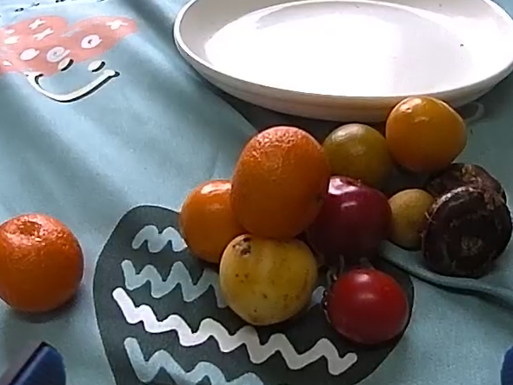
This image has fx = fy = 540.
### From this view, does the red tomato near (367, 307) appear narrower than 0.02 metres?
Nope.

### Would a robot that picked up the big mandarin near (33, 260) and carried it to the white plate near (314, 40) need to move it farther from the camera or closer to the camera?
Farther.

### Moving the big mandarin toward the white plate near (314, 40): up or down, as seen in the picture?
Up.

